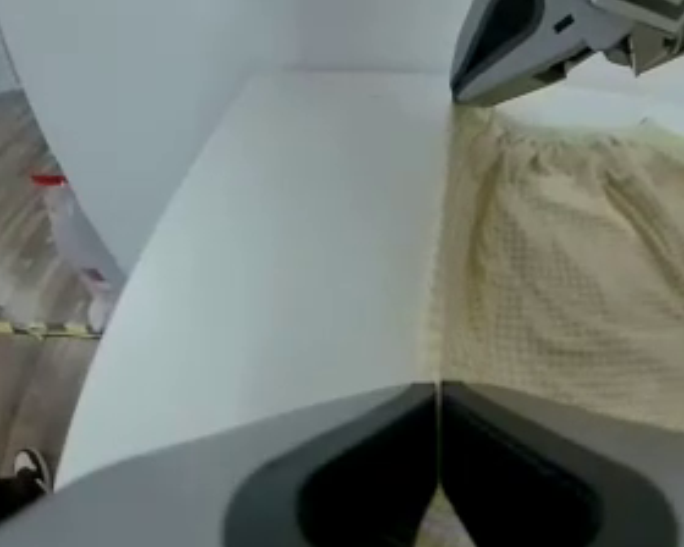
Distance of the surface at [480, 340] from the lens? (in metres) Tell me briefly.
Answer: From the viewpoint of this photo, the surface at [480, 340] is 0.223 m away.
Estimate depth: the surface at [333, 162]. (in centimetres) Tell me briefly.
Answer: The surface at [333, 162] is at a depth of 32.9 cm.
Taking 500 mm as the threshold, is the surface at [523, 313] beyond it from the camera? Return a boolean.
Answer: false
